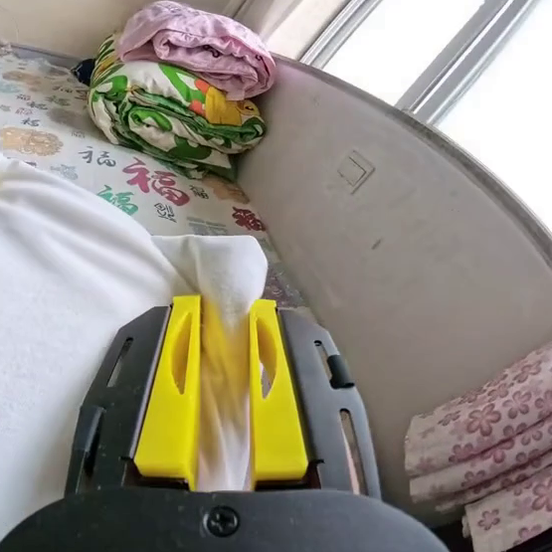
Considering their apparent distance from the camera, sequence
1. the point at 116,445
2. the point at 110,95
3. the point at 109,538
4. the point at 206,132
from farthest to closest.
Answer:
the point at 206,132
the point at 110,95
the point at 116,445
the point at 109,538

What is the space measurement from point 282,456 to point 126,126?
1.08 m

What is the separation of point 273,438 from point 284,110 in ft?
4.29

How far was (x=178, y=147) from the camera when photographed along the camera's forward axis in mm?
946

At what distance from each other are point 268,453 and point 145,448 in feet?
0.10

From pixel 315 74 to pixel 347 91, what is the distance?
0.20 metres

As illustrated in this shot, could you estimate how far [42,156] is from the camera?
0.54 meters

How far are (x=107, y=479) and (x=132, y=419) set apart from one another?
0.71 inches

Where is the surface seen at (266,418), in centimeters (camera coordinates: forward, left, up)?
(6.8, 0.2, -3.7)

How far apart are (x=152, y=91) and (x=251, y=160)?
0.52 meters

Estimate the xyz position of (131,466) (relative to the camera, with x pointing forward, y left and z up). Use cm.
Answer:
(5.0, 3.3, -4.6)

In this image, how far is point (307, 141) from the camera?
1.06 meters

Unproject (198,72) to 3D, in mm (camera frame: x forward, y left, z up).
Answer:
(930, 267, 823)

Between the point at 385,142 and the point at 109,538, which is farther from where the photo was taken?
the point at 385,142

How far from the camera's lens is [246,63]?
0.99 m

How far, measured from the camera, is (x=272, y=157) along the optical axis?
1.14 m

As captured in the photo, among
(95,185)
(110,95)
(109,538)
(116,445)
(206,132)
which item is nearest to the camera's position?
(109,538)

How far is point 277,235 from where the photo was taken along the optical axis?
1082 mm

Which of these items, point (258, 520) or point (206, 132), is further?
point (206, 132)

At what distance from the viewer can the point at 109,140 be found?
2.681 ft

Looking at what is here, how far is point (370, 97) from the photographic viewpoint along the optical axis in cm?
93.1

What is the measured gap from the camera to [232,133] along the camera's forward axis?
1.07 metres

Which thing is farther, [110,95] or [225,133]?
[225,133]
